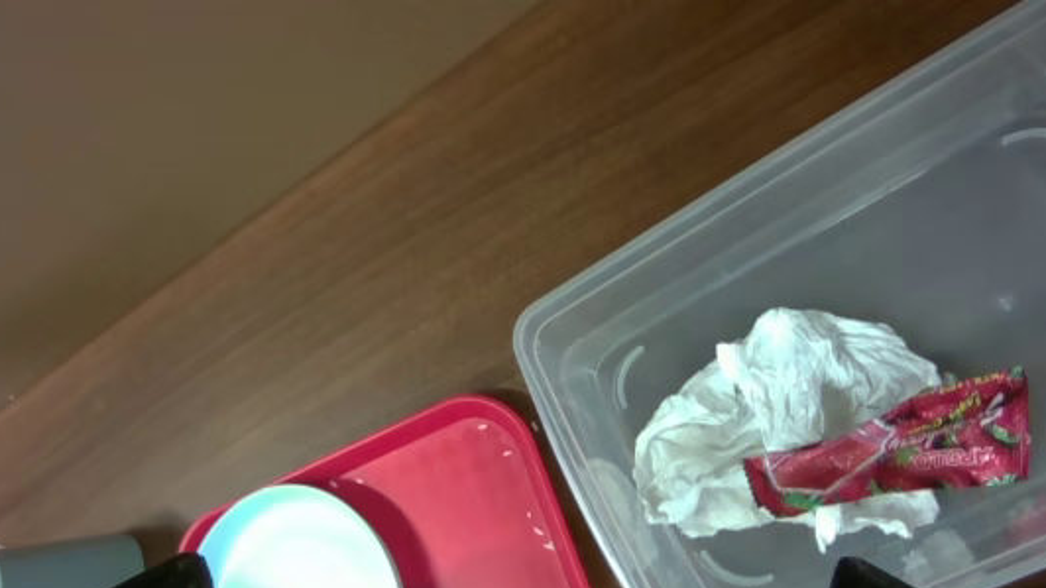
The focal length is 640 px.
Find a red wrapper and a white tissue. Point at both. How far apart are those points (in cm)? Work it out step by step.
Red wrapper: pixel (950, 441), depth: about 29.3 cm
White tissue: pixel (820, 370), depth: about 31.9 cm
Difference across the image: about 5.8 cm
Depth difference = 31.9 - 29.3 = 2.6 cm
Total distance = sqrt(difference across the image^2 + depth difference^2) = sqrt(5.8^2 + 2.6^2) = 6.4 cm
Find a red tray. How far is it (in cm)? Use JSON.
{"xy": [443, 482], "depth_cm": 41.7}
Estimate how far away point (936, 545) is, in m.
0.312
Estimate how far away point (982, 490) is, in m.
0.312
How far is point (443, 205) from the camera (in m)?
0.463
